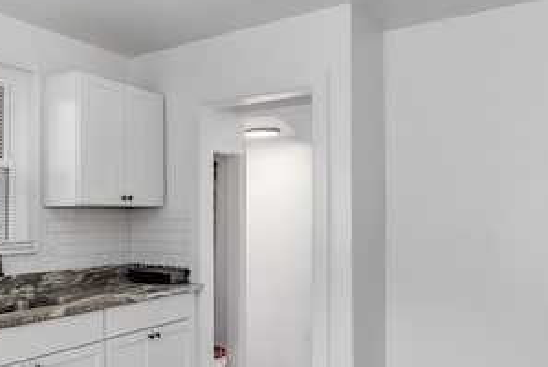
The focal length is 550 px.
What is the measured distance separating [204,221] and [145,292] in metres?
0.74

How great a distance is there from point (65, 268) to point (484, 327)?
2.61 meters

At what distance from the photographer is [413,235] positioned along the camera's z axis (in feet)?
12.1

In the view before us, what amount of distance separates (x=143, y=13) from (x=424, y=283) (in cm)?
239

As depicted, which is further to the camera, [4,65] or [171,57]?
[171,57]

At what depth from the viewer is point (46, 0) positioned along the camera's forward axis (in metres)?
2.92

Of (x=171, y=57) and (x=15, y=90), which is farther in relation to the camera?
(x=171, y=57)

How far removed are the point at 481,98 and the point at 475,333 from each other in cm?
140

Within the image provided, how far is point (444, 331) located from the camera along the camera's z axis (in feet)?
11.6

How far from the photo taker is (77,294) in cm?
303

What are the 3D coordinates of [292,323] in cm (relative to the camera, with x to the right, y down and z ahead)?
(15, 135, 525)

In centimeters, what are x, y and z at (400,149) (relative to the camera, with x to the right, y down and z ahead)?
(78, -21, 374)

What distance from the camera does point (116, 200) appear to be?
3.41m

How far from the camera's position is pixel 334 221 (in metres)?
3.23

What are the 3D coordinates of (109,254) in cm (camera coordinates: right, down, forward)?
(-119, 51, 376)

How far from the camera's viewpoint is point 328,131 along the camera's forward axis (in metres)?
3.26

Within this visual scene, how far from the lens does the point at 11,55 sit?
3109mm

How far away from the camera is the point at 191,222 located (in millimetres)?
3700

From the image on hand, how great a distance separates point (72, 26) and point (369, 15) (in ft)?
5.97

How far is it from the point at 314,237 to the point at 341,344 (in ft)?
2.06
